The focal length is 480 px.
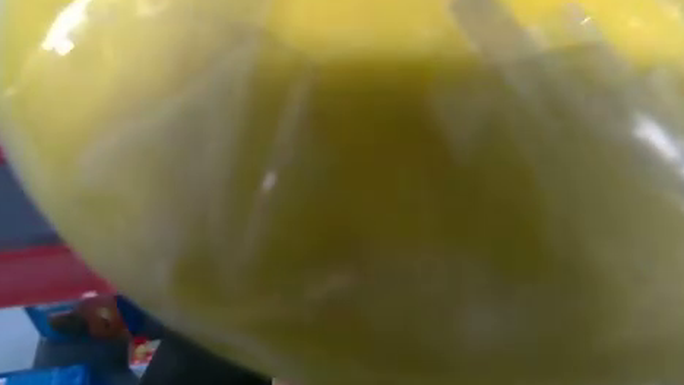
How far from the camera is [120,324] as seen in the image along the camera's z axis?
2.081 ft

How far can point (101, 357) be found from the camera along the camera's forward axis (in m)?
0.63

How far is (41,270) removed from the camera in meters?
0.29

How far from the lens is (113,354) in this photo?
2.079 feet

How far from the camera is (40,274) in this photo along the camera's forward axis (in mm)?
292

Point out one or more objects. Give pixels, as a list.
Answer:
- yellow-lidded can (370, 152)

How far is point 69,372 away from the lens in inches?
21.00

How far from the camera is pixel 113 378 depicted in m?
0.62

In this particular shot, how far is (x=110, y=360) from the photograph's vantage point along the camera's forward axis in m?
0.63
